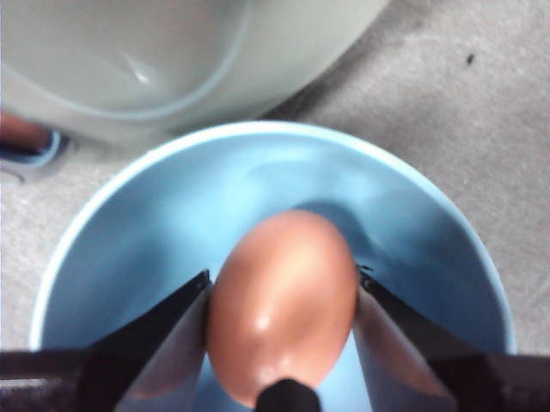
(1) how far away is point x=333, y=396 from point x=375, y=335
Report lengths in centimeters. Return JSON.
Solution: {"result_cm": 4.8}
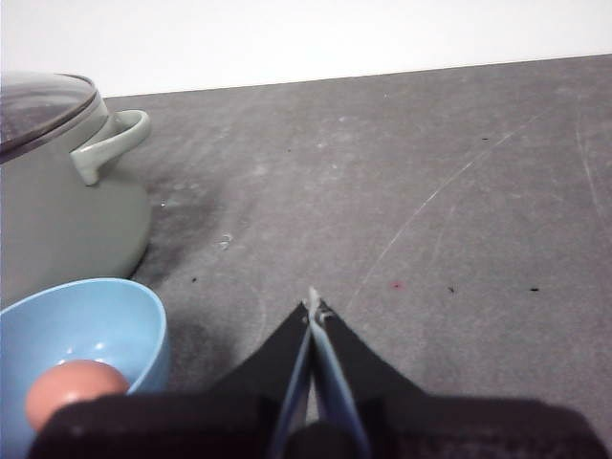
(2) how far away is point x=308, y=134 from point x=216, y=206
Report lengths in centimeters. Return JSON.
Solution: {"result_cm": 18.5}
